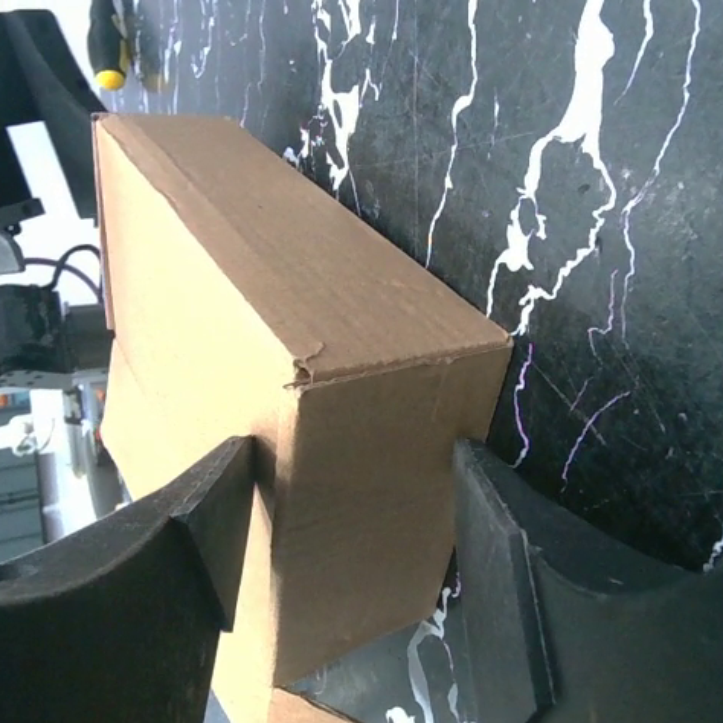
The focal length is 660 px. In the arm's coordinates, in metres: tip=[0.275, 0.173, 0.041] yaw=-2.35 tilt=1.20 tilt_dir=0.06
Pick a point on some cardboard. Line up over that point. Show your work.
Cardboard: pixel (298, 342)
Spot straight below the gripper: (462, 432)
Offset right in the picture ≈ 0.011 m (measured parallel to the ground, though from here the point appears left of the landing spot)
Offset up in the picture ≈ 0.028 m
Picture right, in the arm's axes = (cos(yaw), sin(yaw)) = (cos(-2.35), sin(-2.35)) = (-0.703, -0.711)
Picture up, in the arm's axes = (-sin(yaw), cos(yaw)) = (0.711, -0.703)
Move = offset right × picture right + offset up × picture up = 0.011 × (-0.703, -0.711) + 0.028 × (0.711, -0.703) = (0.012, -0.028) m
Target = tip + move = (0.275, 0.173) + (0.012, -0.028) = (0.287, 0.145) m
Length of the move = √(0.012² + (-0.028)²) = 0.030 m
Already lined up (within 0.02 m)? 0.030 ≥ 0.02, so no
